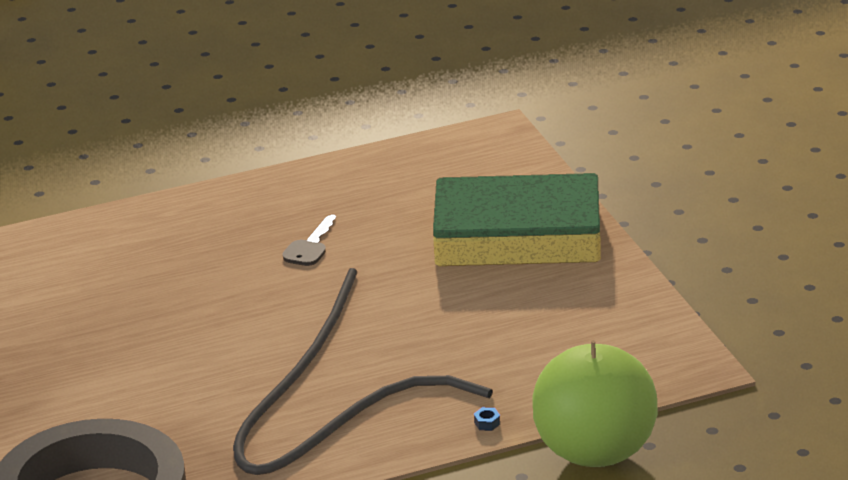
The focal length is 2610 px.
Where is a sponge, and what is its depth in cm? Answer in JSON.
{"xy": [517, 219], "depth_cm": 159.6}
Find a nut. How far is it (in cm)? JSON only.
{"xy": [487, 419], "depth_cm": 145.3}
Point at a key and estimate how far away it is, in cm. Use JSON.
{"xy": [308, 247], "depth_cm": 162.7}
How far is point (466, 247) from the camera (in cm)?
159.5
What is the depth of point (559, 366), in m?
1.402
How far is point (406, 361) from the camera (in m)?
1.519
